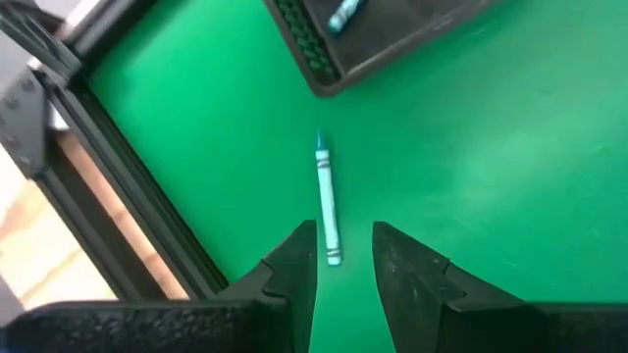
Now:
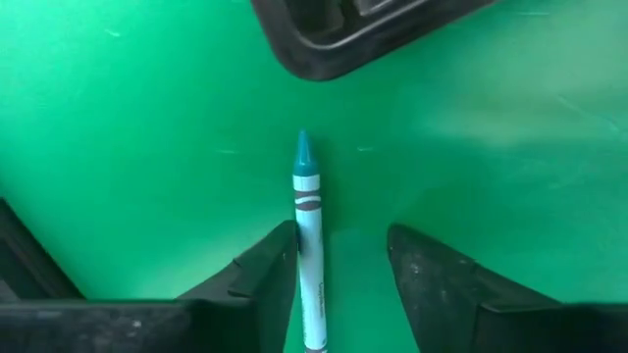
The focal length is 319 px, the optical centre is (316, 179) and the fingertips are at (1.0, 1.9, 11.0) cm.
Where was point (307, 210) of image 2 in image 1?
[323, 168]
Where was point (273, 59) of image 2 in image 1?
[304, 85]
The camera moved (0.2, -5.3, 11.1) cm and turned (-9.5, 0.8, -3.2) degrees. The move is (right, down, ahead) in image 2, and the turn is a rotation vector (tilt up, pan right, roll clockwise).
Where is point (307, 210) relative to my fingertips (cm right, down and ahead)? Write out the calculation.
In image 1: (323, 168)
Lens distortion: small
With the camera's turn undone = (323, 168) rotated by (9.5, -0.8, 3.2) degrees = (321, 115)
Parallax in y = 115 − 210 = -95 px
Pixels from centre = 115 − 179 = -64 px
Depth = (focal length × move down − pixels from centre × move ahead) ÷ parallax = (319 × (-5.3) − (-64) × 11.1) ÷ (-95) = (-1690.7 − (-710.4)) ÷ (-95) = -980.3 ÷ (-95) = 10.3 cm
Right of the camera = (x − centre x) × depth ÷ focal length = (307 − 316) × 10.3 ÷ 319 = -0.3 cm
Down from the camera = (y − centre y) × depth ÷ focal length = (210 − 179) × 10.3 ÷ 319 = 1.0 cm
From the fingertips = (right, down, depth) − fingertips = (-0.3, 1.0, 10.3) − (1.0, 1.9, 11.0) = (-1.3, -0.9, -0.7) cm
Between the fingers? maybe
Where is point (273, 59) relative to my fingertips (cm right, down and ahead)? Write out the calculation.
In image 1: (304, 85)
Lens distortion: too large to triangulate
Depth ≈ 9.3 cm
Right of the camera = (x − centre x) × depth ÷ focal length = (273 − 316) × 9.3 ÷ 319 = -1.3 cm
Down from the camera = (y − centre y) × depth ÷ focal length = (59 − 179) × 9.3 ÷ 319 = -3.5 cm
From the fingertips = (right, down, depth) − fingertips = (-1.3, -3.5, 9.3) − (1.0, 1.9, 11.0) = (-2.3, -5.4, -1.7) cm
Between the fingers? no
